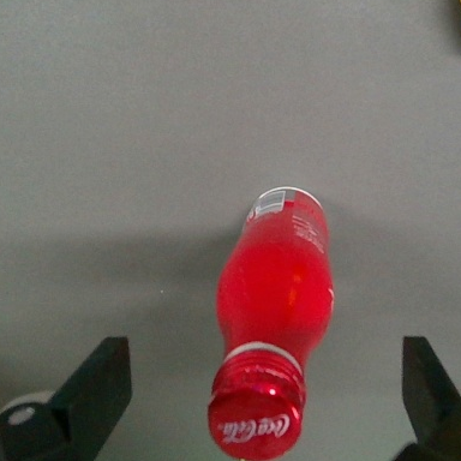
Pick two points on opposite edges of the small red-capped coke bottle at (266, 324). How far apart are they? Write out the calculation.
Real size ≈ 4.0 cm
Edges: (218, 321), (327, 329)
Size in pixels = √((327 - 218)² + (329 - 321)²) = 109 px
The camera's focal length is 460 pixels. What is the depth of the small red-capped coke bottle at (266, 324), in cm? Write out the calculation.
Distance from the camera = focal length × real size / size in pixels = 460 × 4.0 / 109 = 16.9 cm
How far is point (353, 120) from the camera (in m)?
0.296
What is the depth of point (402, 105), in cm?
29.3
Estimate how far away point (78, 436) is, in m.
0.107
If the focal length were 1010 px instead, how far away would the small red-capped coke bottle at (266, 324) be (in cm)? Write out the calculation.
Distance from the camera = focal length × real size / size in pixels = 1010 × 4.0 / 109 = 37.1 cm
